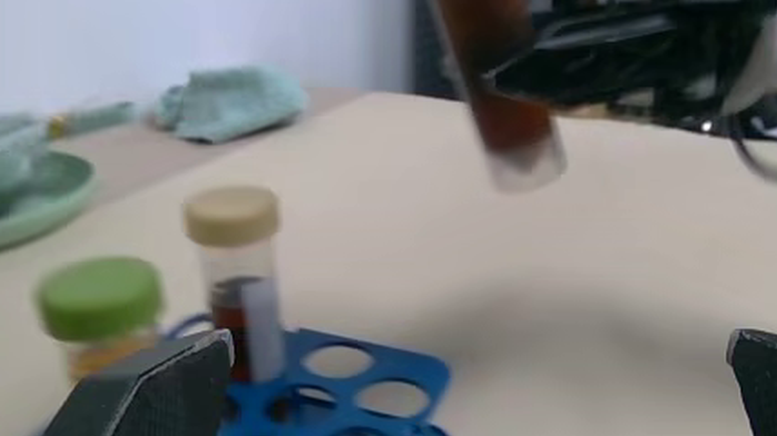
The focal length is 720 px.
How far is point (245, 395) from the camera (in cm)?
27.9
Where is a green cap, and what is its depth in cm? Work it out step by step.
Location: (91, 300)
Edge pixels: (41, 311), (160, 287)
Apparent span = √((160 − 41)² + (311 − 287)²) = 121 px
Physical span ≈ 3.2 cm
Depth = focal length × physical span ÷ apparent span = 720 × 3.2 ÷ 121 = 19.0 cm
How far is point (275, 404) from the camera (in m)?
0.280
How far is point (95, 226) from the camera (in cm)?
55.4
